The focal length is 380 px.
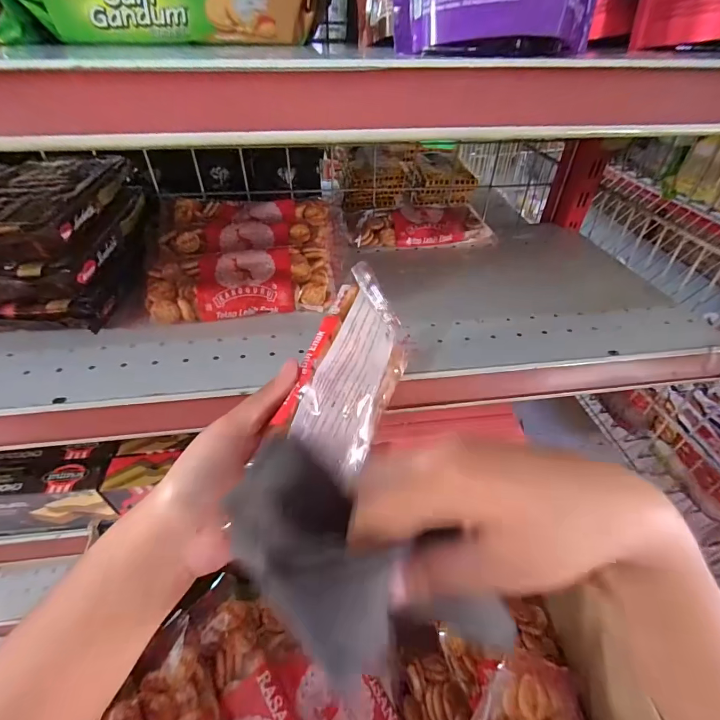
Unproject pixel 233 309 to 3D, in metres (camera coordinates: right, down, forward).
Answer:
(-0.119, -0.047, 0.362)

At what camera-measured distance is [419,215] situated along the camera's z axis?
1.683 feet

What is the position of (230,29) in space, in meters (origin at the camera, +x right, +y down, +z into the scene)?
(-0.102, -0.261, 0.304)

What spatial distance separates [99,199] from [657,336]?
55.3 centimetres

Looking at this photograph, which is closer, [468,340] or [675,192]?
[468,340]

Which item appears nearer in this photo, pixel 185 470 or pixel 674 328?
pixel 185 470

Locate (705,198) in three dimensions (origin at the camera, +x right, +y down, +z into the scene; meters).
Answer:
(0.358, -0.168, 0.398)

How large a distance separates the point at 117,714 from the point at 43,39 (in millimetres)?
481

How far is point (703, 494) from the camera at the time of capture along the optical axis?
44.7 cm

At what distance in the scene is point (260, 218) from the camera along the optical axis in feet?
1.424

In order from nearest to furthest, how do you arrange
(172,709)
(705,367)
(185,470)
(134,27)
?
1. (185,470)
2. (172,709)
3. (134,27)
4. (705,367)

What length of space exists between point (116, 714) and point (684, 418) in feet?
1.960

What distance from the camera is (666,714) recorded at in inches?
8.70

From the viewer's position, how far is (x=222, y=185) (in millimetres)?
552

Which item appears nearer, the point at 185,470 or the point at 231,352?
the point at 185,470

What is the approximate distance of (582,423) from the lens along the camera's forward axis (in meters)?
0.518

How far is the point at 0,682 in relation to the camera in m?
0.179

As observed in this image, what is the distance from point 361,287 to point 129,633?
0.243 meters

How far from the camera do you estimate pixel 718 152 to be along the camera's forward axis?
383 mm

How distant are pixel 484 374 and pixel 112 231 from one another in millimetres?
381

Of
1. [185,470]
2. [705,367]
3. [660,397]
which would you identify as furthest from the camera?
[660,397]

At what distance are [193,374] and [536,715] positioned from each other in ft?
1.118

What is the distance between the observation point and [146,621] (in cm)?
19.8
